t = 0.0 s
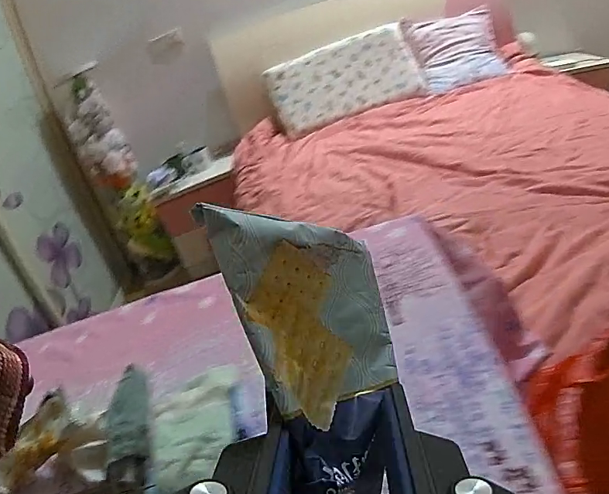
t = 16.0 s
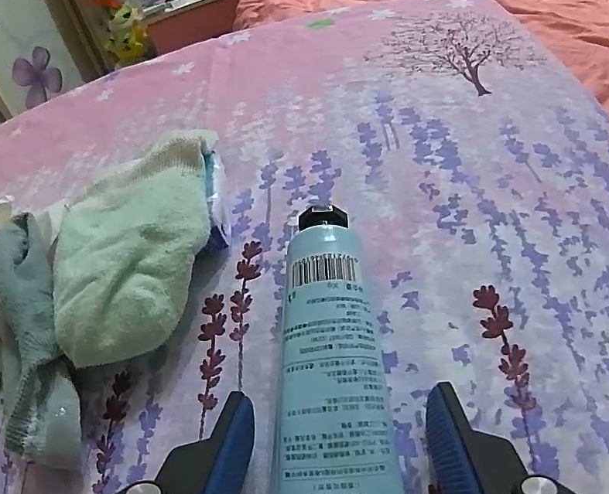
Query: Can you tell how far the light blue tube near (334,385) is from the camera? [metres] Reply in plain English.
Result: The range from the camera to the light blue tube near (334,385) is 0.12m.
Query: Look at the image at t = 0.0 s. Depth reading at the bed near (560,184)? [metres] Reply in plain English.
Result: Relative to the camera, the bed near (560,184) sits at a depth of 0.98m.
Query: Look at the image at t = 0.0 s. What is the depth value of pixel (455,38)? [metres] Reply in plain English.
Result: The camera is separated from pixel (455,38) by 1.97m.
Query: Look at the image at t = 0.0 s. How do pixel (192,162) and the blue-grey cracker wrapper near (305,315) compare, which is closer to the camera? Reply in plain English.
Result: In the depth comparison of pixel (192,162) and the blue-grey cracker wrapper near (305,315), the closer one is the blue-grey cracker wrapper near (305,315).
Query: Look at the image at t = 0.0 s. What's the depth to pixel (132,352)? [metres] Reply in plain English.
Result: The depth at pixel (132,352) is 0.46m.
